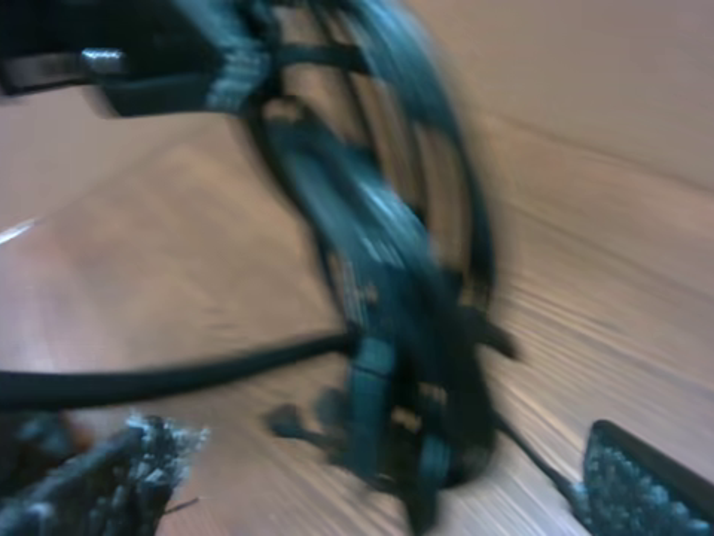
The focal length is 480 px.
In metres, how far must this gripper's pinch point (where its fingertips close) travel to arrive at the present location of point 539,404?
0.403

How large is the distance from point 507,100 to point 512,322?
0.422 m

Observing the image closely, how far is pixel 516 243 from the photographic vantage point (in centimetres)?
59.6

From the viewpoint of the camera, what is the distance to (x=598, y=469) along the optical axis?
86 mm

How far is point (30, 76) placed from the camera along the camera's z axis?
0.516 feet

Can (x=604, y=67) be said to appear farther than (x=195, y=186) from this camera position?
No

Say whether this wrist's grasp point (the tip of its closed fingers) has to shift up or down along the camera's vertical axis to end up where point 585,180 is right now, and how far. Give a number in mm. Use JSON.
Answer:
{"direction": "up", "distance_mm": 155}

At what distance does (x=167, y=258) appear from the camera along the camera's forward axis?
735mm

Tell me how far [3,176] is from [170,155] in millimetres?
268

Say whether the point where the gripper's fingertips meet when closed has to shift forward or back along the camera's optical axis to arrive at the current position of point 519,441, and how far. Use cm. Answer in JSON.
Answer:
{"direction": "forward", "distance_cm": 33.4}

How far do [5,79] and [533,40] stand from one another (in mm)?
681

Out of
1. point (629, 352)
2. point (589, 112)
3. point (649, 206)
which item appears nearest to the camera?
point (629, 352)

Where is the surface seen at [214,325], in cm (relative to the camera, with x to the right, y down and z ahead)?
(-17.7, 7.2, 61.7)

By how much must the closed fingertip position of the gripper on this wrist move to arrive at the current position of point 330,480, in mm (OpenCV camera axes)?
(-29, 162, 353)

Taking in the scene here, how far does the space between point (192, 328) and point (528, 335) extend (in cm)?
40.7

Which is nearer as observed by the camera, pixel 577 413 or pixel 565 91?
pixel 577 413

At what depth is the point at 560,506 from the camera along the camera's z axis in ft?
1.266

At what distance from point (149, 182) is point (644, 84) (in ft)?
2.658

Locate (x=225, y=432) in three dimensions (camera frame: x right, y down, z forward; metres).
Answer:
(-0.135, 0.171, 0.509)

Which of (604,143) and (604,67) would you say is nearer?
(604,67)

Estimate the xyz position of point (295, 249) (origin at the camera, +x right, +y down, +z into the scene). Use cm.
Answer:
(-8.5, -2.6, 68.2)

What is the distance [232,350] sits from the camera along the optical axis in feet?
1.908

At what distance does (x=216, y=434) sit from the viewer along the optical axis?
510 millimetres

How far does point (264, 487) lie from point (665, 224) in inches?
21.29

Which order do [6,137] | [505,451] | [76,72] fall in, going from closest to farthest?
1. [76,72]
2. [505,451]
3. [6,137]

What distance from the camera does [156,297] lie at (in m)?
0.679

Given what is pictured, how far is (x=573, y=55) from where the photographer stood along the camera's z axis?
24.91 inches
